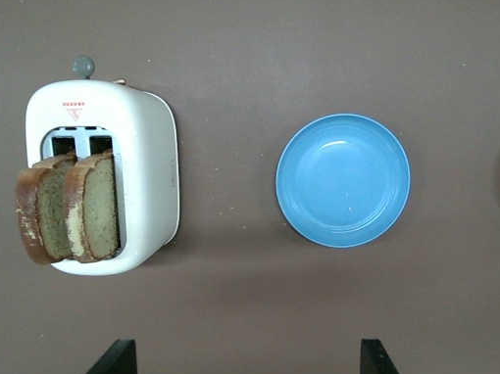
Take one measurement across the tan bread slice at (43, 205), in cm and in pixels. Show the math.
Real span ≈ 10.6 cm
Edge pixels: (41, 263), (46, 159)
Apparent span = √((46 - 41)² + (263 - 159)²) = 104 px
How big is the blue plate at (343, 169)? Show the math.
Real span ≈ 19.8 cm
Edge pixels: (295, 228), (391, 132)
Apparent span = √((391 - 295)² + (228 - 132)²) = 136 px
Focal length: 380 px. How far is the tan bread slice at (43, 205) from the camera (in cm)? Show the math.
Distance = focal length × real span / apparent span = 380 × 10.6 / 104 = 38.7 cm
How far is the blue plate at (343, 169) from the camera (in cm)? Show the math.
Distance = focal length × real span / apparent span = 380 × 19.8 / 136 = 55.3 cm
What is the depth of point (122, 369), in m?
0.136
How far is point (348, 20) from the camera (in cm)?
54.6
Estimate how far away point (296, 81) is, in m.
0.560
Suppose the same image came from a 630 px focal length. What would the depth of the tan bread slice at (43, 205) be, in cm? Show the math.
Distance = focal length × real span / apparent span = 630 × 10.6 / 104 = 64.2 cm
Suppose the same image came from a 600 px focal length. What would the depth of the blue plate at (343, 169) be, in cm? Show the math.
Distance = focal length × real span / apparent span = 600 × 19.8 / 136 = 87.4 cm
